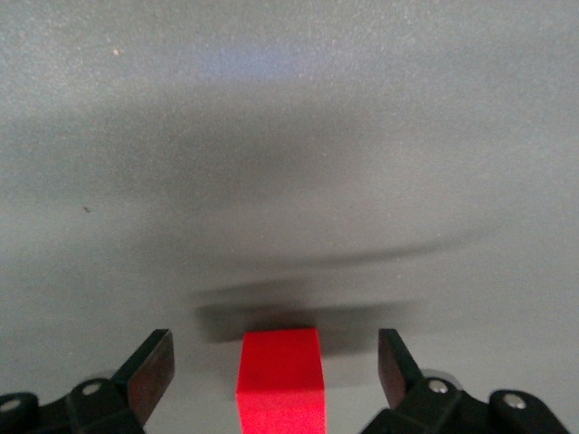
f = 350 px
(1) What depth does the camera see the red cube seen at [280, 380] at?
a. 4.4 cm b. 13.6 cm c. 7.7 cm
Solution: b.
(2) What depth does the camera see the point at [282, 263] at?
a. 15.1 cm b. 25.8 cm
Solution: a.
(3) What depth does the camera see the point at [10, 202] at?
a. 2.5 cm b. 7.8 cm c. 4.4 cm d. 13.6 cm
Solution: d.
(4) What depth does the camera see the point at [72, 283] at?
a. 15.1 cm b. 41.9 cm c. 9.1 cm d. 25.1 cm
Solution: a.
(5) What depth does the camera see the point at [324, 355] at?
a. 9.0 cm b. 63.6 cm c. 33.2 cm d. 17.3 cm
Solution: d.
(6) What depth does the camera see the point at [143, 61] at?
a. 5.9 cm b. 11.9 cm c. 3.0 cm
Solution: b.
